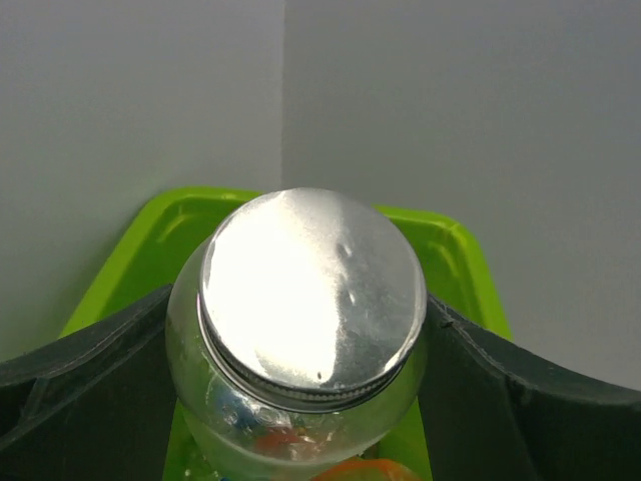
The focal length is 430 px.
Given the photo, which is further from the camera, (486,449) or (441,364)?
(441,364)

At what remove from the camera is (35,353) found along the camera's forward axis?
0.084 metres

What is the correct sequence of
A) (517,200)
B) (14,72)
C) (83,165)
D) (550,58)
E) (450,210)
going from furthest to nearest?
1. (450,210)
2. (517,200)
3. (550,58)
4. (83,165)
5. (14,72)

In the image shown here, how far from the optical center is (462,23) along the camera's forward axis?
410 mm

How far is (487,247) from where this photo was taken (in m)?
0.531

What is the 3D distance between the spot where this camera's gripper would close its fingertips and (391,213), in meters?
0.276

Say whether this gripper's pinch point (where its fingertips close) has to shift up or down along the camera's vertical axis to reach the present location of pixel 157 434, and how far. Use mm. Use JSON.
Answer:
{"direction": "down", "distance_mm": 34}

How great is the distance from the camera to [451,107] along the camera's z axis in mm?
459

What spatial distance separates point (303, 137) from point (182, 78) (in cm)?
21.8

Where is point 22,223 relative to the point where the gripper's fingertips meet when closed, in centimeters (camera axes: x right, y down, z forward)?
(-19.5, -3.0, 13.9)

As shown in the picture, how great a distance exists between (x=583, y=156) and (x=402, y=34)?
8.49 inches

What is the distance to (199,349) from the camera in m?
0.099

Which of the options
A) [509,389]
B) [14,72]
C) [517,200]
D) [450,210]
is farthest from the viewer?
[450,210]

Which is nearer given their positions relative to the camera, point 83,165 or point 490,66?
point 83,165

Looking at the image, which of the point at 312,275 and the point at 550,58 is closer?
the point at 312,275

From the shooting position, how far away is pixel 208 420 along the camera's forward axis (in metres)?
0.100

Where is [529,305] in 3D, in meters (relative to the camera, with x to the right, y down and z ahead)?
(0.263, 0.081, 0.548)

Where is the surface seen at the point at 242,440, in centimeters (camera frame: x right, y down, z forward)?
(-1.8, 4.5, 9.7)

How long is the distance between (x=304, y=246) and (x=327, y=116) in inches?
17.90

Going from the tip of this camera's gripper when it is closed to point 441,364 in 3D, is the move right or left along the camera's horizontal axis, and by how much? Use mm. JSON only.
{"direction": "right", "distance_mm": 38}

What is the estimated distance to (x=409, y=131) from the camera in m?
0.496

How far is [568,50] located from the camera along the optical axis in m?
0.383

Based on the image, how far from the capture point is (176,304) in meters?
0.112

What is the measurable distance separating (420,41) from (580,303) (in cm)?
35.1

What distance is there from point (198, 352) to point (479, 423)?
61 millimetres

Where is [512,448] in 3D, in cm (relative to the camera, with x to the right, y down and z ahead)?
(3.0, 3.2, 6.7)

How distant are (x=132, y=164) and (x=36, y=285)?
0.119 m
